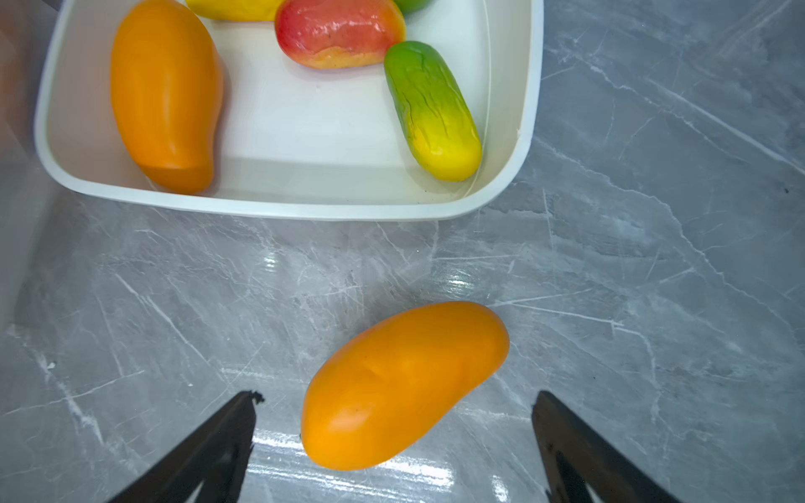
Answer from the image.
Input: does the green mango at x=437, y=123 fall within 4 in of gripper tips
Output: no
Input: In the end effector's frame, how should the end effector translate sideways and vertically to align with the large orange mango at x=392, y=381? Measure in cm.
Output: 0.2 cm left, 5.8 cm down
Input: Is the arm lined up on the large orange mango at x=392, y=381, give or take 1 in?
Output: no
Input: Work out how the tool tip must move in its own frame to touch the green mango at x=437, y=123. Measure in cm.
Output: 3.1 cm right, 7.0 cm up, 16.9 cm forward
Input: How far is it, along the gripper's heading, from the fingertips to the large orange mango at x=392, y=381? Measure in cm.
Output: 5.7 cm
